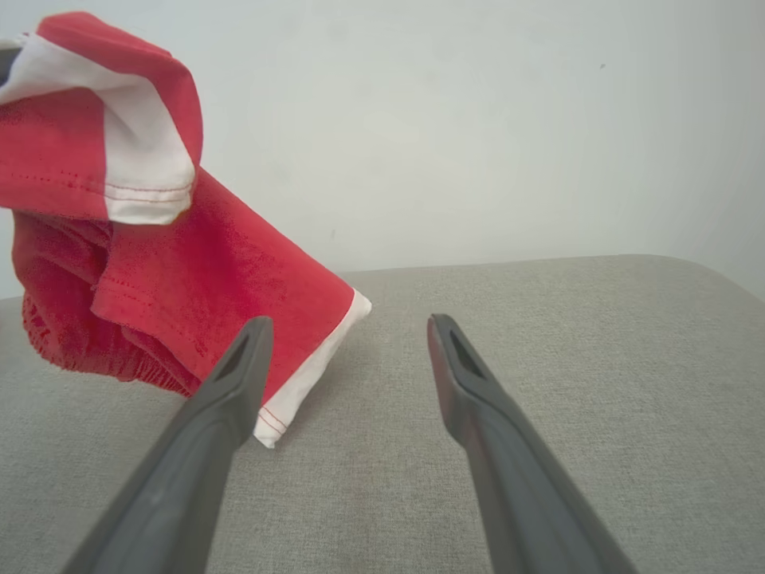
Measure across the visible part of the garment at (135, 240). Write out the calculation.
True size ≈ 21.5 cm
Opposite edges: (8, 78), (285, 430)
Size in pixels = sqrt((285 - 8)^2 + (430 - 78)^2) = 448 px
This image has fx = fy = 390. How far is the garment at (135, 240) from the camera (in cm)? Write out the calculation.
Depth = focal length * true size / size in pixels = 390 * 21.5 / 448 = 18.7 cm
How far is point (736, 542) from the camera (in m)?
0.193
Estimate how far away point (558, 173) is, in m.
0.566
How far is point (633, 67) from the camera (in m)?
0.490
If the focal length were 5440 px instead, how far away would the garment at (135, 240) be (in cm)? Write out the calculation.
Depth = focal length * true size / size in pixels = 5440 * 21.5 / 448 = 261.1 cm
